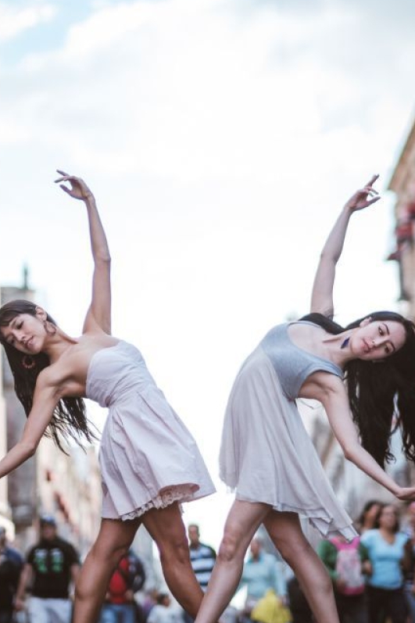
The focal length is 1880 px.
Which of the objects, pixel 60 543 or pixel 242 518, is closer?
pixel 242 518

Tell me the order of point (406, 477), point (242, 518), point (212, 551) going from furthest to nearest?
point (406, 477)
point (212, 551)
point (242, 518)

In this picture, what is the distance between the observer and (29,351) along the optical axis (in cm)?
855

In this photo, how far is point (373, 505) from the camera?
767 inches

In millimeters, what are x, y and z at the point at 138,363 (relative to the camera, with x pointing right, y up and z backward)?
(-315, -236, -8614)

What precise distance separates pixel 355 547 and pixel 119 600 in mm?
3964

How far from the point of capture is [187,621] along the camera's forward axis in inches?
1022

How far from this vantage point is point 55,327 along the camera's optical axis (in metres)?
8.65

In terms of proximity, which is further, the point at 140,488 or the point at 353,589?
the point at 353,589

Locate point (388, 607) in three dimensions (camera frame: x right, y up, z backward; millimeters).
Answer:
(1779, -2905, -18523)

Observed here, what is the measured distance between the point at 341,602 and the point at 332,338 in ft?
33.4

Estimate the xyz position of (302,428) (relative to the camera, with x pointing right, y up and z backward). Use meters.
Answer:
(0.42, -0.52, -8.36)

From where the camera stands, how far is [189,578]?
8.48m

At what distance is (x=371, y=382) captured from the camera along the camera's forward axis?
27.9 feet

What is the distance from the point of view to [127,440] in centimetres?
844

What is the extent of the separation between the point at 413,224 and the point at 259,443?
162 feet

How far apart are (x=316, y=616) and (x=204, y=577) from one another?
12926 millimetres

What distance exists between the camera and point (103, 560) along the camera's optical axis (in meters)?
8.42

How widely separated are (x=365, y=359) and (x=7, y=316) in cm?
164

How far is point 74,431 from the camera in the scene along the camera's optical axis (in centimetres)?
888

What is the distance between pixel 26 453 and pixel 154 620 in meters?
22.9

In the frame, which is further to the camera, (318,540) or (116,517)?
(318,540)

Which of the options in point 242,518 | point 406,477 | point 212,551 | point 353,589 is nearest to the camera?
point 242,518
